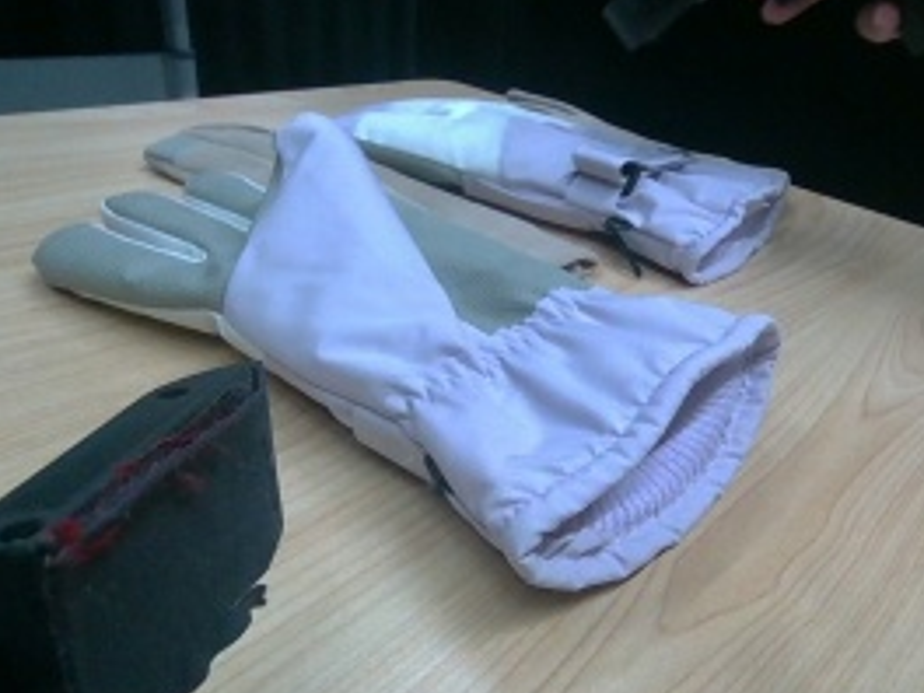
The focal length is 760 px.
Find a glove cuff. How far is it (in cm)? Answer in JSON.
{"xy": [586, 425], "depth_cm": 17.7}
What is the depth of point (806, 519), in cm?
20.4
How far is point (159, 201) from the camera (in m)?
0.278
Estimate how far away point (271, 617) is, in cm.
15.6
